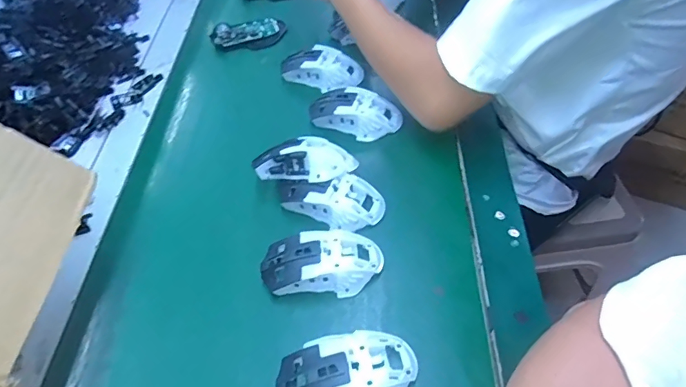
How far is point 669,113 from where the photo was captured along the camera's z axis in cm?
115.3

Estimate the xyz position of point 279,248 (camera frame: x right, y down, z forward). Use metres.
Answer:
(-0.065, 0.056, 0.466)

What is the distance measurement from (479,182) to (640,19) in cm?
21.1

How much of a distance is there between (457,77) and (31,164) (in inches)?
14.72

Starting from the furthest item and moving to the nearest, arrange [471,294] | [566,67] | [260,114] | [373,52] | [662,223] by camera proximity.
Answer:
[662,223] > [260,114] > [373,52] > [566,67] > [471,294]

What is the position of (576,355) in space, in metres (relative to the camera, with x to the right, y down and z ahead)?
(0.157, 0.109, 0.308)

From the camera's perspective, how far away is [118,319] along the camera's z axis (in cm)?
46.2

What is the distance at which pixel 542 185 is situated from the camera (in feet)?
2.092

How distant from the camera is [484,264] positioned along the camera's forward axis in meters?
0.453

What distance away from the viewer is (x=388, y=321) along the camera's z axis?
0.432 meters

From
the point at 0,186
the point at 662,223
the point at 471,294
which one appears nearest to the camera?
the point at 0,186

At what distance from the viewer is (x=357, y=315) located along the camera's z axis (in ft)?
1.426

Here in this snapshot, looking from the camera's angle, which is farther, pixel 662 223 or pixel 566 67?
pixel 662 223

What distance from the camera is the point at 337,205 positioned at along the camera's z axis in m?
0.479

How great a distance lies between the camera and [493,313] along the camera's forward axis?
0.420 m

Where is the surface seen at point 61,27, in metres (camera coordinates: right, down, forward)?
(-0.443, -0.262, 0.723)

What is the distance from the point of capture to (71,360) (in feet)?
1.436

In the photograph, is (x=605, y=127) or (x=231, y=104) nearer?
(x=605, y=127)

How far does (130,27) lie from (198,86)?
0.216 meters

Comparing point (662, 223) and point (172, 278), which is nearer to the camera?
point (172, 278)

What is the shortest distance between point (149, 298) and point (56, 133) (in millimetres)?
285

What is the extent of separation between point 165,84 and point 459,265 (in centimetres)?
48.7

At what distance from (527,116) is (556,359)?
1.068 feet
